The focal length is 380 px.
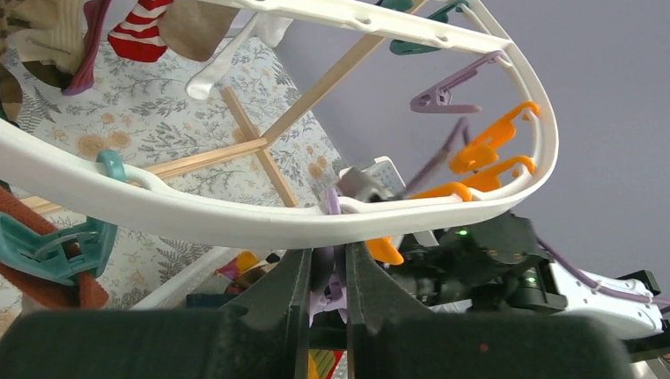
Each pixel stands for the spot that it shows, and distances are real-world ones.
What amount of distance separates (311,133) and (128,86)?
0.396 metres

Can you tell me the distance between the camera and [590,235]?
74.5cm

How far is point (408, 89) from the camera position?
844mm

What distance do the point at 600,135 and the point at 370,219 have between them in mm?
738

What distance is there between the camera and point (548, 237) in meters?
0.789

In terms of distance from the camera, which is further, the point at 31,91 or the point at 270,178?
the point at 270,178

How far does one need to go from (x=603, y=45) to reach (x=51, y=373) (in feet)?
2.670

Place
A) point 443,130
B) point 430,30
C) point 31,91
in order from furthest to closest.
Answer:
point 443,130, point 31,91, point 430,30

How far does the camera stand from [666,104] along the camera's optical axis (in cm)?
61.9

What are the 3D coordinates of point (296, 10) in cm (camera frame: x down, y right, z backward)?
(-9.0, -1.9, -18.9)

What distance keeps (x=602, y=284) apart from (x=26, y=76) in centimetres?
78.2

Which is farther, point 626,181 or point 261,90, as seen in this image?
point 261,90

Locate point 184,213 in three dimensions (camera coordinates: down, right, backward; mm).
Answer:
(6, -38, -95)

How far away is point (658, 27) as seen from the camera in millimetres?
593

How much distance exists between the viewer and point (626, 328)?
0.416 m

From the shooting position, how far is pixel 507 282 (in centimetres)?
34.1

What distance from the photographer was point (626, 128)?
2.157 ft
